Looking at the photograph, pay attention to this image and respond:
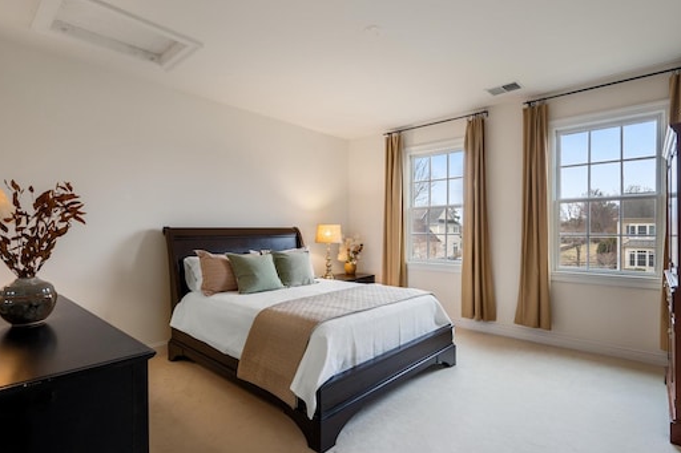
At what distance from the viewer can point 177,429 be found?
7.70 ft

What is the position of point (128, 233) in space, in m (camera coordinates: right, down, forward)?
(-1.98, 0.06, 3.57)

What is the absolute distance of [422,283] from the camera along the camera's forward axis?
4.86 m

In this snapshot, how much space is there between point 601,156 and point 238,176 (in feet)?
13.0

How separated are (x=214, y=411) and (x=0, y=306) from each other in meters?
1.46

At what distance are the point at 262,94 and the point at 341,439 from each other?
333 centimetres

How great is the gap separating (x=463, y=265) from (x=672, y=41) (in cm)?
279

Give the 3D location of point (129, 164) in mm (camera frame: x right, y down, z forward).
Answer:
(-1987, -601, 3580)

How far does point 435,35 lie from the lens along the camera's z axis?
2649 mm

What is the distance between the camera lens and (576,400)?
254cm

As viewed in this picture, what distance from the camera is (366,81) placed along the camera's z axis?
11.6 ft

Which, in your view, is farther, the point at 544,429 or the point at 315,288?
the point at 315,288

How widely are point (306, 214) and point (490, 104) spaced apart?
2760 millimetres

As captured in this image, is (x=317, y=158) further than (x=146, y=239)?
Yes

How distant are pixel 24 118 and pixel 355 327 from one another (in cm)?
310

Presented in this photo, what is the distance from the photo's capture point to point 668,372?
254cm

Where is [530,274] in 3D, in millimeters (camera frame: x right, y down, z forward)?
(2059, 514, 3779)

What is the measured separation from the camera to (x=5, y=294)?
158 cm

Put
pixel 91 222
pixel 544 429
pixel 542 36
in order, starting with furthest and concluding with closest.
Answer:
pixel 91 222, pixel 542 36, pixel 544 429

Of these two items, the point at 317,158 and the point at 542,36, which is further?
the point at 317,158

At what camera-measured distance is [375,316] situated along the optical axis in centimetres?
259

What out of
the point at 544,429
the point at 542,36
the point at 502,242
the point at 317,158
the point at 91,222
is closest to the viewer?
the point at 544,429

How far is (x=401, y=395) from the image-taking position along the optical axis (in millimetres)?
2713
